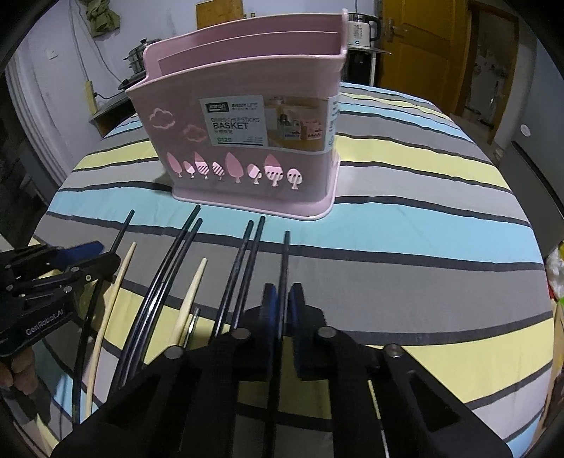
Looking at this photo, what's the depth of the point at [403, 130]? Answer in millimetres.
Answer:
217 millimetres
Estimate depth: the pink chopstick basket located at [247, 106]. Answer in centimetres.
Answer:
9.6 centimetres
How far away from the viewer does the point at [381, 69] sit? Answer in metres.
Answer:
0.977 metres
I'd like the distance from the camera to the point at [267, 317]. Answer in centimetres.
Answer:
8.6 centimetres
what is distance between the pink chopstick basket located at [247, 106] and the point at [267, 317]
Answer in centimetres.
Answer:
10.2 centimetres
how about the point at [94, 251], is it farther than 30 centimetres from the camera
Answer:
no
